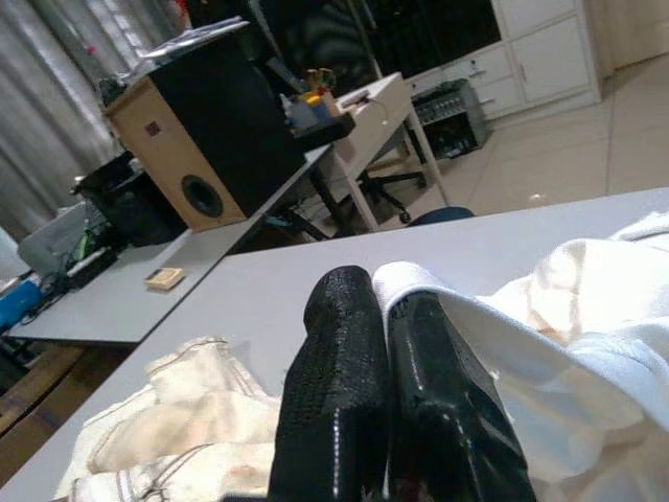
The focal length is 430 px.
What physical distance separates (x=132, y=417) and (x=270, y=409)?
0.158m

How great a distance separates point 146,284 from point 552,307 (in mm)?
813

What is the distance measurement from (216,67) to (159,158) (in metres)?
0.235

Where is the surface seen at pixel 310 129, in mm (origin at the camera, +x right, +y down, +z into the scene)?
(-66, -331, 1148)

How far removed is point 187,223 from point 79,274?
390 millimetres

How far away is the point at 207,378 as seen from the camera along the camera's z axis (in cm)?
44.3

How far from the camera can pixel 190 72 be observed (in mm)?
866

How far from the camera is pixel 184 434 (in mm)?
353

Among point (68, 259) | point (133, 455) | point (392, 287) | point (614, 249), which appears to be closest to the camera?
point (392, 287)

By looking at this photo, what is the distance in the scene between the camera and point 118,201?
109.3cm

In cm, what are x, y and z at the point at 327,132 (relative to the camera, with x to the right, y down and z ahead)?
(-2.0, -31.2, 110.8)

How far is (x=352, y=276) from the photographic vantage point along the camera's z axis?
87 mm

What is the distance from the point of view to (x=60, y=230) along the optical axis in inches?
50.09

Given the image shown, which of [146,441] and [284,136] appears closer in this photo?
[146,441]

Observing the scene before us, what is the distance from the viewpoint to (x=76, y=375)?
1.145 m

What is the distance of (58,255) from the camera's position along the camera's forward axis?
126.5cm

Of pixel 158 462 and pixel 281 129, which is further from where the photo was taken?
pixel 281 129

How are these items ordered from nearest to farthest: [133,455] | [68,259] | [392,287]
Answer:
[392,287]
[133,455]
[68,259]

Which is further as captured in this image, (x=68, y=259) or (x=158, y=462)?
(x=68, y=259)

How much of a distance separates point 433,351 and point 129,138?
3.398 ft

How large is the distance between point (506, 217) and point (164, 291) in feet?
2.114

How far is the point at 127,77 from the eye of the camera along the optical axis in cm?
97.0

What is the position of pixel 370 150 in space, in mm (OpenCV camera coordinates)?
(103, -298, 1247)
